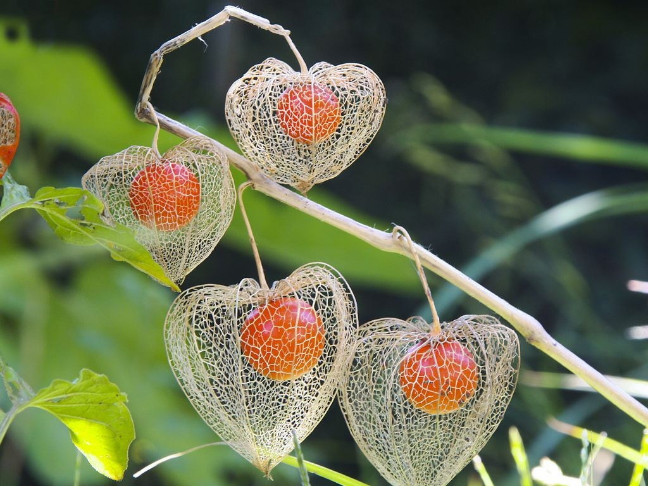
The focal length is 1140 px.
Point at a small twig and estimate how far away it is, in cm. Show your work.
Position in the image: (251, 235)
Endpoints: (241, 185), (264, 288)
Span in the image = sqrt((264 - 241)^2 + (288 - 185)^2) = 106 px
Real span: about 2.1 cm
Depth = focal length * real span / span in the image = 1140 * 2.1 / 106 = 22.6 cm
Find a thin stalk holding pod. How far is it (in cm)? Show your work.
Position in the image: (421, 276)
Endpoints: (400, 226), (440, 331)
Span in the image = sqrt((440 - 400)^2 + (331 - 226)^2) = 112 px
Real span: about 2.2 cm
Depth = focal length * real span / span in the image = 1140 * 2.2 / 112 = 22.4 cm
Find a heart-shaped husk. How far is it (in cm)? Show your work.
Position in the image: (238, 380)
Endpoints: (207, 423), (333, 269)
Span in the image = sqrt((333 - 207)^2 + (423 - 269)^2) = 199 px
Real span: about 4.0 cm
Depth = focal length * real span / span in the image = 1140 * 4.0 / 199 = 22.9 cm
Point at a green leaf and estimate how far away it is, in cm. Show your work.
Position in the image: (92, 419)
Endpoints: (60, 380), (126, 465)
Span in the image = sqrt((126 - 60)^2 + (465 - 380)^2) = 108 px
Real span: about 2.1 cm
Depth = focal length * real span / span in the image = 1140 * 2.1 / 108 = 22.2 cm
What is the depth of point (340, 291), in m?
0.228
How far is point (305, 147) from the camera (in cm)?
22.8
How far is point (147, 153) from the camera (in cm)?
22.8
